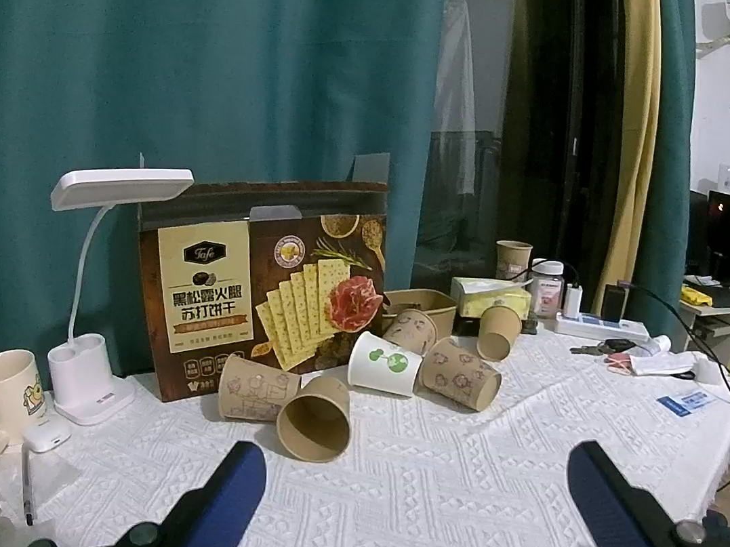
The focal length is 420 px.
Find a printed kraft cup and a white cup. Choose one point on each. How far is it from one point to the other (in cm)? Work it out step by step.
Printed kraft cup: at (451, 371), depth ≈ 49.7 cm
White cup: at (379, 365), depth ≈ 50.6 cm
Difference across the image ≈ 8.7 cm
Depth difference = 50.6 − 49.7 = 0.9 cm
Distance = √(difference across the image² + depth difference²) = √(8.7² + 0.9²) = 8.7 cm
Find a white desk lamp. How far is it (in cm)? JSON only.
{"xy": [89, 393], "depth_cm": 39.8}
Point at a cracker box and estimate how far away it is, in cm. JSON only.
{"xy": [270, 274], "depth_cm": 48.9}
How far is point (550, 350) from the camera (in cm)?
68.8
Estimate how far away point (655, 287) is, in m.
1.124
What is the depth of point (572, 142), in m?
1.166
